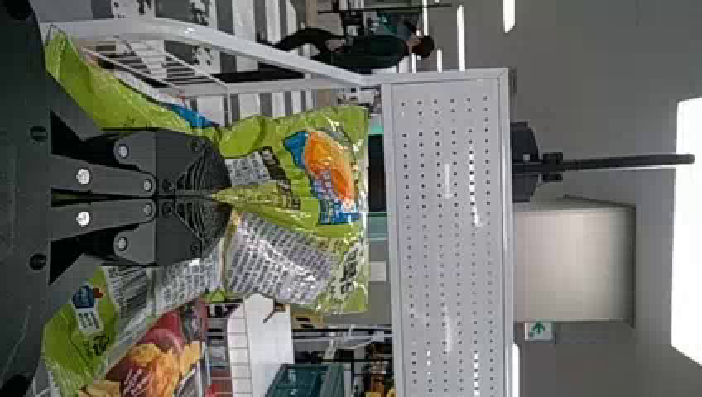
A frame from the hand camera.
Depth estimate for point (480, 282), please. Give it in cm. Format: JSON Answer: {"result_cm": 56.6}
